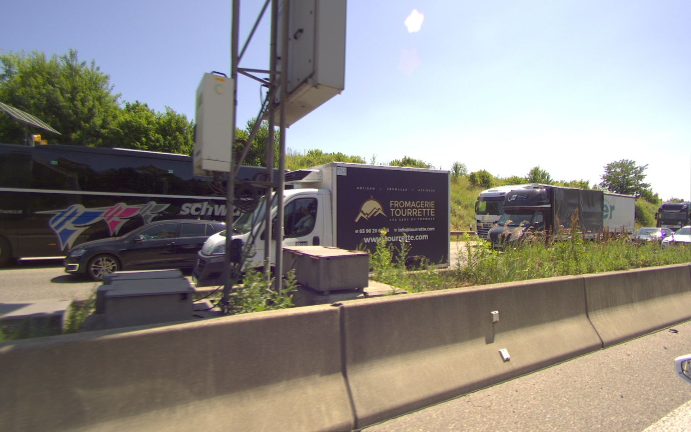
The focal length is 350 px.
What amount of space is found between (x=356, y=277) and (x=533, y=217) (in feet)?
56.2

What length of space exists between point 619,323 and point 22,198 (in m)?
14.4

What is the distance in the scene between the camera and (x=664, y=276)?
18.9 ft

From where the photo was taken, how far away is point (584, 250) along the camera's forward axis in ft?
18.2

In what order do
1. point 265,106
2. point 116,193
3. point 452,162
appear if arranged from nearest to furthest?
point 265,106 → point 116,193 → point 452,162

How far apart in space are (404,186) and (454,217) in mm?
1738

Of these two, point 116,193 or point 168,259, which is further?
point 116,193

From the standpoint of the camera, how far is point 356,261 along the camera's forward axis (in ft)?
10.7

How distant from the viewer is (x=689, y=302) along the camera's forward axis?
19.6 ft

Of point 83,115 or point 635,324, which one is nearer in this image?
point 635,324

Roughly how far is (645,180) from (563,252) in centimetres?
8365

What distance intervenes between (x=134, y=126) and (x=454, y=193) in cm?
2331

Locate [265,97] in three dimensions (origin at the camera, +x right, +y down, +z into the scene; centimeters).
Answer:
(-77, -109, 334)

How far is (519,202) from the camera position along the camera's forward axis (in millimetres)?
17706

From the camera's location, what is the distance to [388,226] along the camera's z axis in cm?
743

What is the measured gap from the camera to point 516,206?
17916 mm

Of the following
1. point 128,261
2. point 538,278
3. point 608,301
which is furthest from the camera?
point 128,261

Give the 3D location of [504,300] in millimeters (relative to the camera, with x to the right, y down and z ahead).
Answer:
(1629, 815, 3699)

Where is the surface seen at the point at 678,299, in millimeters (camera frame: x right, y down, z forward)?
(5495, 1297, 5892)

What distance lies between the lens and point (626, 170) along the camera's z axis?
70.3 metres

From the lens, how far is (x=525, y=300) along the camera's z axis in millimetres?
3843

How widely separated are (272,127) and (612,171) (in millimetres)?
83420
